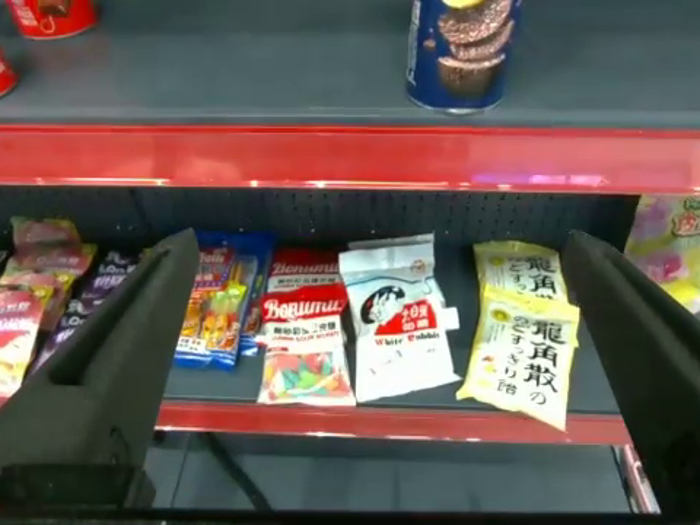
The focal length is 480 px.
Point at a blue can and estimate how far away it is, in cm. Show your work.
Pixel: (463, 53)
Edge pixels: (408, 51), (507, 57)
Size in the image = √((507 - 408)² + (57 - 51)²) = 99 px
Real size ≈ 6.0 cm
Distance from the camera = focal length × real size / size in the image = 480 × 6.0 / 99 = 29.1 cm
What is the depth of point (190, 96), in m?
0.33
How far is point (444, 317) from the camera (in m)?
0.67
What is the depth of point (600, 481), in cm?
92.0
